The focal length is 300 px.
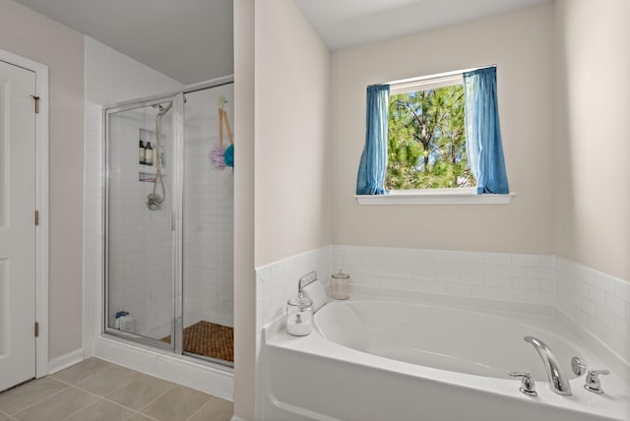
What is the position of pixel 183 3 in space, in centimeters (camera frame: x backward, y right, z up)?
(-206, -90, 142)

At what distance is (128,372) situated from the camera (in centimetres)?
216

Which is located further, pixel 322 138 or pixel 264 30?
pixel 322 138

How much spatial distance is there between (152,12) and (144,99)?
608 millimetres

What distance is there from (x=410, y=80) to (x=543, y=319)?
1.90 meters

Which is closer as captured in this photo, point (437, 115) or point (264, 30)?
point (264, 30)

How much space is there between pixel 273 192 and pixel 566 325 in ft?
6.30

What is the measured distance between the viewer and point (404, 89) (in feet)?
7.89

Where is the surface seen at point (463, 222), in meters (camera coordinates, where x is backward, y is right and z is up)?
(-2.18, 1.07, -0.09)

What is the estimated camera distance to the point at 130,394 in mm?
1896

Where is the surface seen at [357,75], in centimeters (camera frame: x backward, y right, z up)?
(-247, 35, 111)

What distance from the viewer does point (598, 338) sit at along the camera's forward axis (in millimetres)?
1485

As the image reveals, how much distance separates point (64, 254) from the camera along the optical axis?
226cm

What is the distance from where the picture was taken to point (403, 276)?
2.34 m

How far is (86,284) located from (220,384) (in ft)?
4.67

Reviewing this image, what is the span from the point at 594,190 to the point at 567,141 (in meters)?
0.43

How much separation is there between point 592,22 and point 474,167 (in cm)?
93

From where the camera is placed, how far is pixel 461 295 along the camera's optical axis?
2184 mm

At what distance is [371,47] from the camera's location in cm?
243

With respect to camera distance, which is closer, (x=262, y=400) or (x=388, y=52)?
(x=262, y=400)

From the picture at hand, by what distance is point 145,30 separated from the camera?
2.35m
